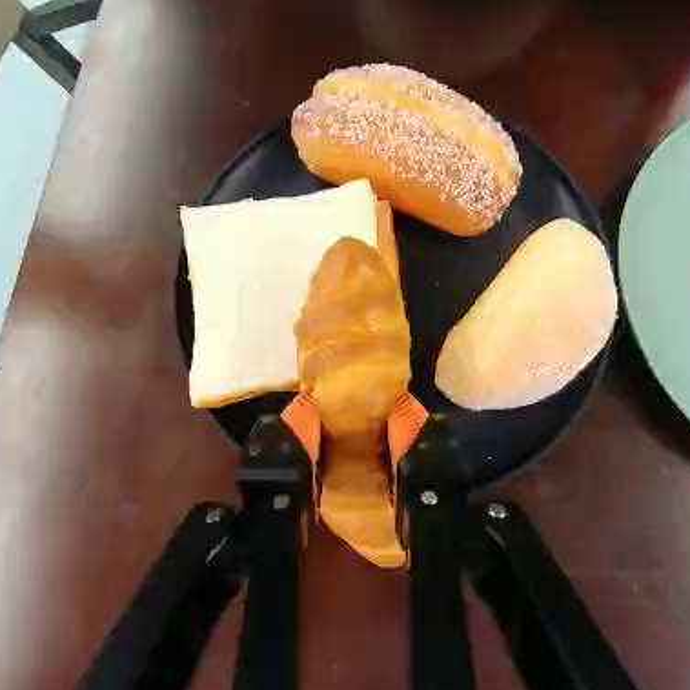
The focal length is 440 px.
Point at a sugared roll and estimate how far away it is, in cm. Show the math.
Position in the image: (410, 144)
Edge pixels: (309, 99), (516, 189)
Apparent size = √((516 - 309)² + (189 - 99)²) = 226 px
Actual size ≈ 12.7 cm
Depth = focal length × actual size / apparent size = 440 × 12.7 / 226 = 24.7 cm
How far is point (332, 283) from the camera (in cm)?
17.7
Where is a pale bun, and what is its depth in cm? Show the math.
Position in the image: (532, 319)
Edge pixels: (470, 409), (602, 246)
Apparent size = √((602 - 470)² + (409 - 246)²) = 210 px
Actual size ≈ 10.4 cm
Depth = focal length × actual size / apparent size = 440 × 10.4 / 210 = 21.8 cm
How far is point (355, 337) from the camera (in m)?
0.170
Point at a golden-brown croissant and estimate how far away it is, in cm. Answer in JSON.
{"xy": [352, 330], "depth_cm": 17.1}
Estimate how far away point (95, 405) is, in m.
0.262
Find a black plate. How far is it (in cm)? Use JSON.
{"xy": [497, 448], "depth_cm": 23.4}
